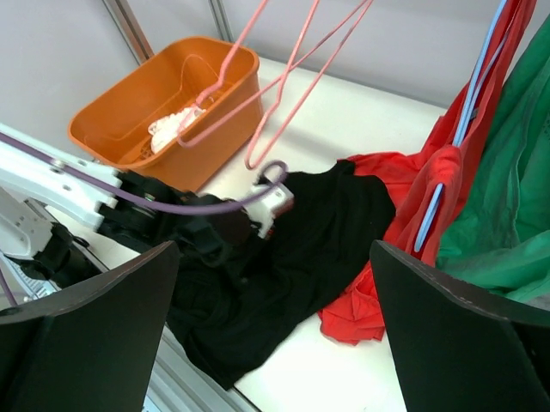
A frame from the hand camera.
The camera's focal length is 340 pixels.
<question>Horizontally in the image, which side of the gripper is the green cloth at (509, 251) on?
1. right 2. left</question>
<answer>1</answer>
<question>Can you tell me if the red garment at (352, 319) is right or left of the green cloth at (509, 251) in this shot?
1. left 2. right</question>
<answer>1</answer>
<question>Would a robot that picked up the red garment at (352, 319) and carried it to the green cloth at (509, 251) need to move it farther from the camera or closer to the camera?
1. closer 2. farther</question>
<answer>1</answer>
